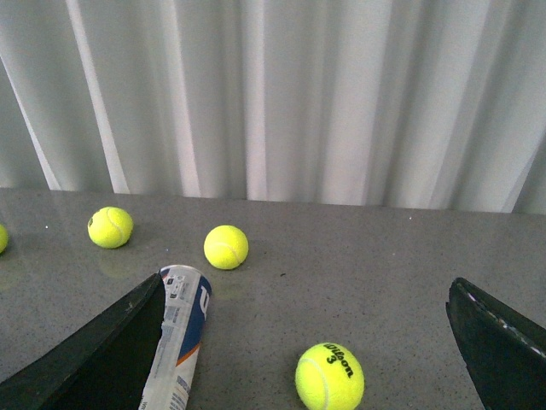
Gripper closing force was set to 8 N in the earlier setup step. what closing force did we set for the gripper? 8 N
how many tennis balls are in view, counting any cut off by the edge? There are four tennis balls, one of them cut off at the left edge.
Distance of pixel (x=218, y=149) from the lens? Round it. Roughly 69 centimetres.
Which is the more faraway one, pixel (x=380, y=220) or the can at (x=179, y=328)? It would be pixel (x=380, y=220).
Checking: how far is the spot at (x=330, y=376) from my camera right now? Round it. About 31 centimetres.
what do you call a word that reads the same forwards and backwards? It's called a palindrome.
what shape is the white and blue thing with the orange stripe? It's a long cylinder, like a tube.
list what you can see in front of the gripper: There are some tennis balls, a white and blue tube with an orange stripe, a dark grey surface and a pale curtain.
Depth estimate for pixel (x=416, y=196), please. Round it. Approximately 71 centimetres.
